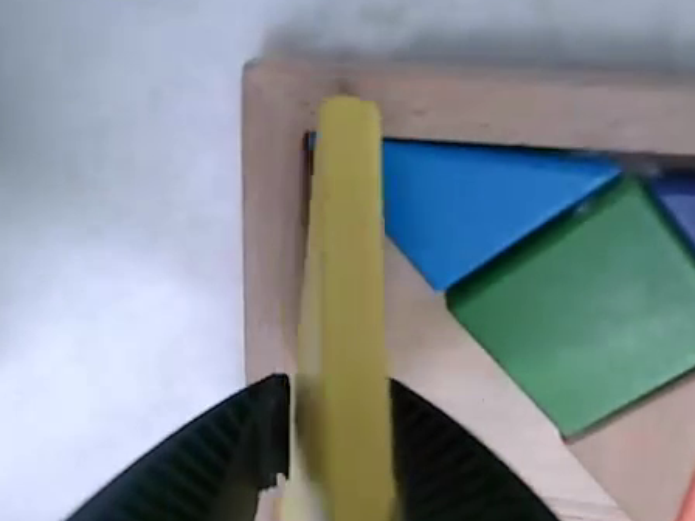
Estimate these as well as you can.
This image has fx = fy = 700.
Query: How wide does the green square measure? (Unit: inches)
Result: Probably around 1.4 inches.
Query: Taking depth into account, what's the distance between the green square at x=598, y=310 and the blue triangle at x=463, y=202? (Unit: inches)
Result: I'd say 1.2 inches.
